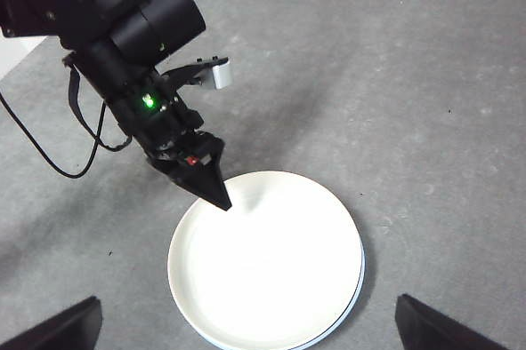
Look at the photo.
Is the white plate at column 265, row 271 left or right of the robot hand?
Right
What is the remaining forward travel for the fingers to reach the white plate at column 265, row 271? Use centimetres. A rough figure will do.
Roughly 28 cm
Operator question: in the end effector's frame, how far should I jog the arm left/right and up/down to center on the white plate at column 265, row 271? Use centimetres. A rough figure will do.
Right by 2 cm, down by 15 cm
